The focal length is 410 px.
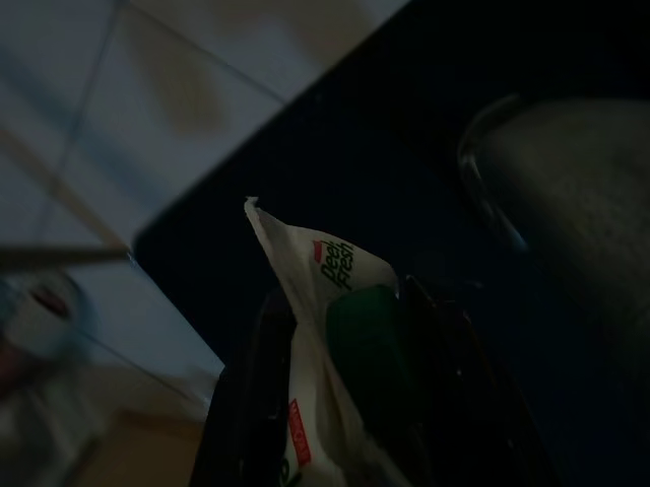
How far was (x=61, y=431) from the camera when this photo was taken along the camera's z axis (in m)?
0.807

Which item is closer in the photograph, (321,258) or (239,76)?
(321,258)

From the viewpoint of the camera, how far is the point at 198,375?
2.539ft

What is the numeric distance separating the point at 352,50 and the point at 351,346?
591 millimetres

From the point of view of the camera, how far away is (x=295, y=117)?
0.639 meters

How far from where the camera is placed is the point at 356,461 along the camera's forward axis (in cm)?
7.2

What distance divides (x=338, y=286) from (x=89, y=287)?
2.625 feet

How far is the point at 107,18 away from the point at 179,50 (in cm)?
13.4

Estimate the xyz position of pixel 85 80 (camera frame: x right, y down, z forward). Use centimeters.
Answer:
(-39.7, -27.7, 67.0)

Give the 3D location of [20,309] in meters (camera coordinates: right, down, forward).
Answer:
(-0.584, 0.120, 0.778)

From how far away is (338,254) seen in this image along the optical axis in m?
0.099

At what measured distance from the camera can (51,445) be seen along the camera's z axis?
0.820 metres

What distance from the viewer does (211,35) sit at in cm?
62.2

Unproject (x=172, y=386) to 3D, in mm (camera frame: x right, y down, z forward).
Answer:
(-298, 271, 792)

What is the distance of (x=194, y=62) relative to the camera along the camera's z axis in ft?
2.048

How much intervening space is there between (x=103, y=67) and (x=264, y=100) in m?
0.278

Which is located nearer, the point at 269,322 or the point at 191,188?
the point at 269,322

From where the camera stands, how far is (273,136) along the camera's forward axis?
0.652 meters

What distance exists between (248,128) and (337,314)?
61.0 cm

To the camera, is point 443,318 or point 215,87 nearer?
point 443,318

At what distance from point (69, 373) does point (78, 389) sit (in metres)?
0.038
